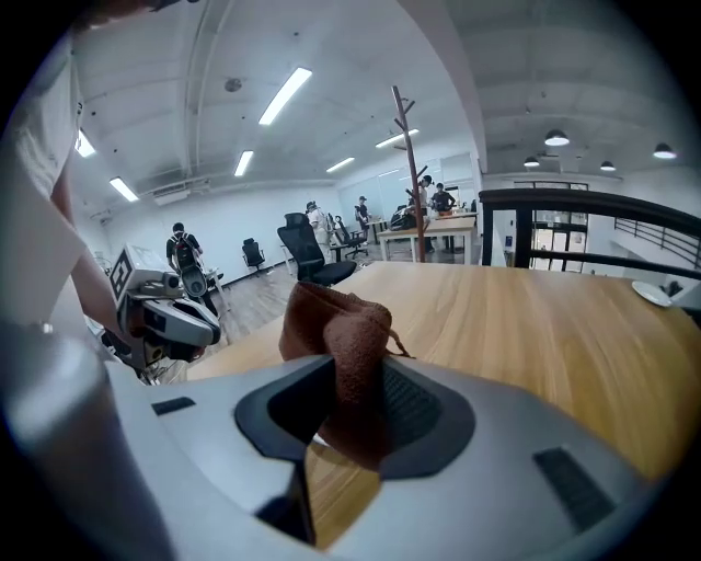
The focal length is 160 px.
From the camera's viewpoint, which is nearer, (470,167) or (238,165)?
(238,165)

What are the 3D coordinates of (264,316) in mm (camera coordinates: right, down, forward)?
(-1373, 591, 2262)

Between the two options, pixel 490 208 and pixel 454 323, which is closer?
pixel 454 323

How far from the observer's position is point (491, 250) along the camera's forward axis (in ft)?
1.837

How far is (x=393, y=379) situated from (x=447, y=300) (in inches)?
13.84

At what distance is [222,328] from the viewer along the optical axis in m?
2.091

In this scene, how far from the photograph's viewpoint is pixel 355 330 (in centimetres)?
10.0

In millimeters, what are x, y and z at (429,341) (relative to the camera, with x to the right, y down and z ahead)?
(132, 114, 267)

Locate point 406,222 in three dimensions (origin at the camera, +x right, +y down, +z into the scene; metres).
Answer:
(0.586, -0.618, 1.789)

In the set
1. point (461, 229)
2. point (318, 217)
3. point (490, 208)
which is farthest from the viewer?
point (318, 217)

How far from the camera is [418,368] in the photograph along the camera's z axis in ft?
0.242

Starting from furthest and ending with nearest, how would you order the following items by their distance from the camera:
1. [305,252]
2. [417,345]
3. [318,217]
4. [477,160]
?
[477,160]
[318,217]
[305,252]
[417,345]

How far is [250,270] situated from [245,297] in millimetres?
1943

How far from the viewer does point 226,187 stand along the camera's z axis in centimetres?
388.3

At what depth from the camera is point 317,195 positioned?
18.965ft

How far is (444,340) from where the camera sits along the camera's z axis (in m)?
0.259

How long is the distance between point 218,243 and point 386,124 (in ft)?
18.624

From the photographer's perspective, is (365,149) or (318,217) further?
(365,149)

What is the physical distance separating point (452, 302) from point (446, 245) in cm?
366.7

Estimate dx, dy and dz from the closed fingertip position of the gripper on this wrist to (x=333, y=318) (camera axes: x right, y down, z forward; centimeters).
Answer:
(-0.8, -2.4, 0.5)

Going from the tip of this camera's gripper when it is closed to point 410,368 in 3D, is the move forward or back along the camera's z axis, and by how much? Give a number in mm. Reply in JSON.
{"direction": "back", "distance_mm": 31}

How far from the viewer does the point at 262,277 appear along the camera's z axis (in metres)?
4.407

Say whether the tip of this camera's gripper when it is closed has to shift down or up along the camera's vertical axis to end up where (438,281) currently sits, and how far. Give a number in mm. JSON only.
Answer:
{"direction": "up", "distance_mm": 40}

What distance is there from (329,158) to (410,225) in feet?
15.995

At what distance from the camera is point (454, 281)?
0.451 meters

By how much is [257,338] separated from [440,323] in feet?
1.391

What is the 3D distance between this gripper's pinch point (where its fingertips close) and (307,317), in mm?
38
